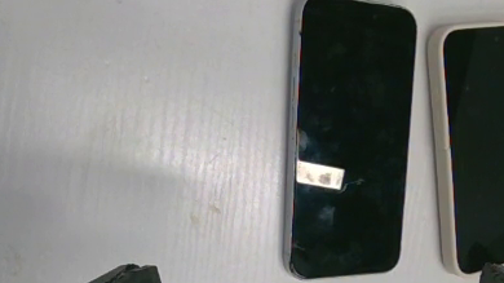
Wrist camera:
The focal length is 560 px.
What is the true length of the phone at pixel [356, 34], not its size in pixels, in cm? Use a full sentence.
Based on the photo, the length of the phone at pixel [356, 34] is estimated at 14 cm.
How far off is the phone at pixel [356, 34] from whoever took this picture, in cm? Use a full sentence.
From the lens, the phone at pixel [356, 34] is about 29 cm away.
